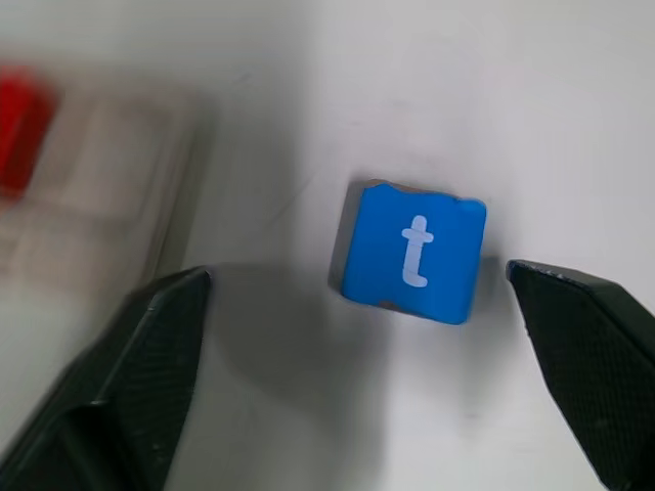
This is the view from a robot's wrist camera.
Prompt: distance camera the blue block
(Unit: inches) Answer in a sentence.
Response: The depth of the blue block is 4 in.

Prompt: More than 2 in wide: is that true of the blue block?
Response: No

